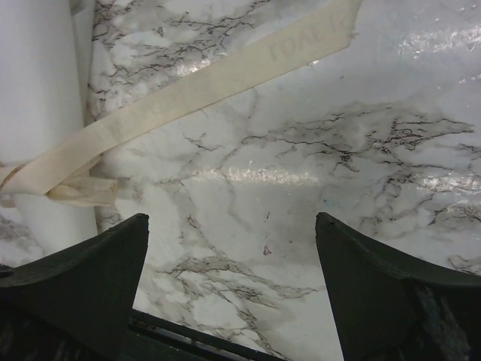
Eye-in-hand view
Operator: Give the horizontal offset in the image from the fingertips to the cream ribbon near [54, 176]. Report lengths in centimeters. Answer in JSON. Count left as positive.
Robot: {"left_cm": 14.7}
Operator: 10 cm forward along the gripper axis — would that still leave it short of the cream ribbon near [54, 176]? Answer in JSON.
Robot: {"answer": false}
